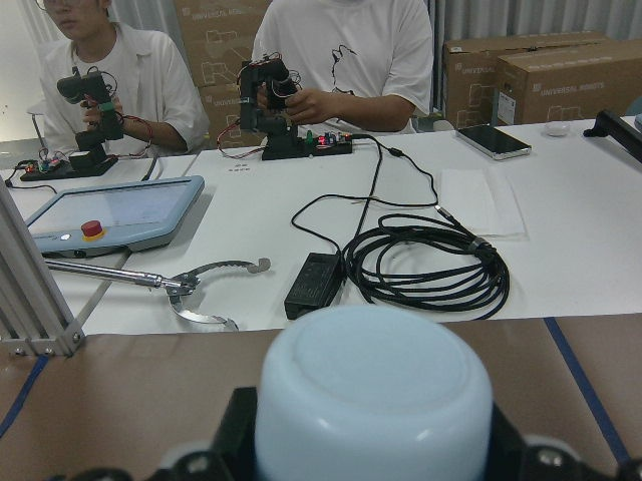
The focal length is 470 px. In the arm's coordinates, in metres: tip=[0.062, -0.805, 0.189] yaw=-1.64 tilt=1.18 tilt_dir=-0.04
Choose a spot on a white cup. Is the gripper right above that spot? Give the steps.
White cup: pixel (373, 395)
Going straight down, the gripper lands at: (357, 408)
Offset right in the picture ~ 0.004 m
Offset up in the picture ~ -0.036 m (measured parallel to the ground, though from here the point appears above the landing spot)
Picture right, in the arm's axes = (cos(yaw), sin(yaw)) = (cos(-1.64), sin(-1.64)) = (-0.069, -0.998)
Picture up, in the arm's axes = (-sin(yaw), cos(yaw)) = (0.998, -0.069)
Move = offset right * picture right + offset up * picture up = 0.004 * (-0.069, -0.998) + (-0.036) * (0.998, -0.069) = (-0.036, -0.002) m
Goal = tip + move = (0.062, -0.805) + (-0.036, -0.002) = (0.026, -0.807) m
Length of the move = sqrt((-0.036)**2 + (-0.002)**2) = 0.036 m
Lined up (within 0.02 m)? 0.036 >= 0.02, so no
